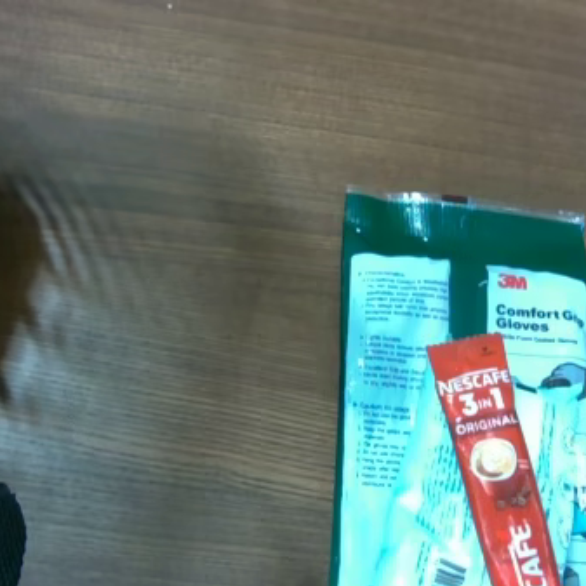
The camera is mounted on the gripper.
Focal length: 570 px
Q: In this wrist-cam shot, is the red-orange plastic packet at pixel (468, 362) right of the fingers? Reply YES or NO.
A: YES
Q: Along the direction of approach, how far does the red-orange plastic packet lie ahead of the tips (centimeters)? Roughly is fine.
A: Around 13 centimeters
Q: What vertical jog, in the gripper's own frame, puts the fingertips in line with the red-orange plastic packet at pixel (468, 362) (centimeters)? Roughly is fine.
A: Down 5 centimeters
